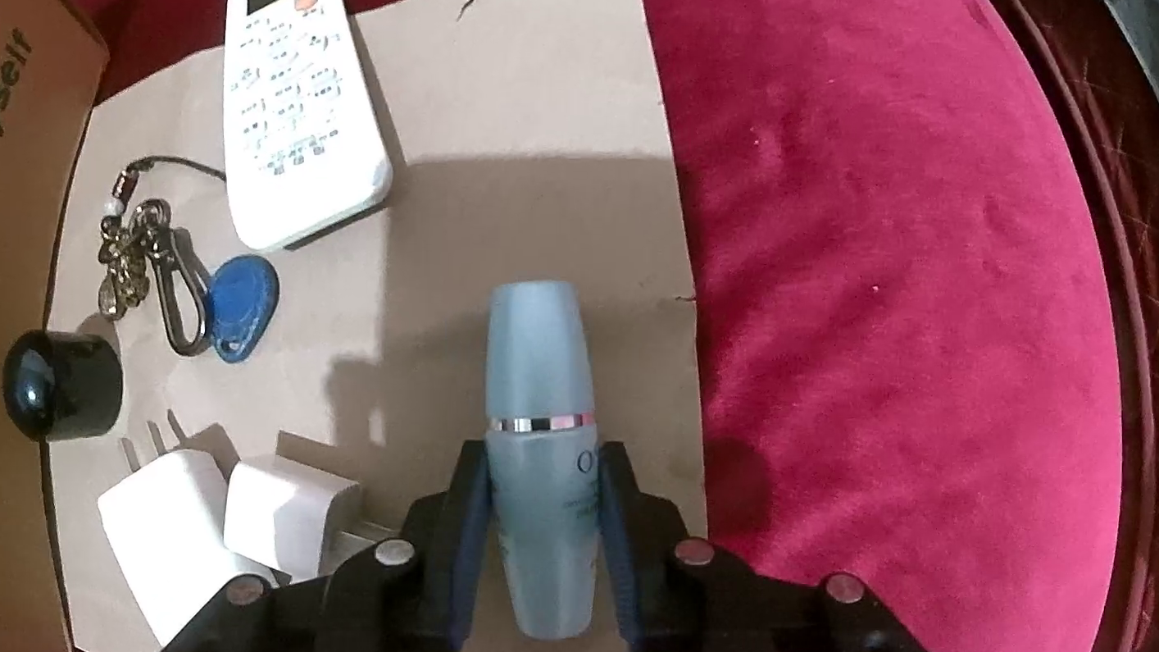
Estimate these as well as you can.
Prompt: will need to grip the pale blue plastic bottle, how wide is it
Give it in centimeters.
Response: 2.5

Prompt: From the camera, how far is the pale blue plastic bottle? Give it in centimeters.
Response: 10.7

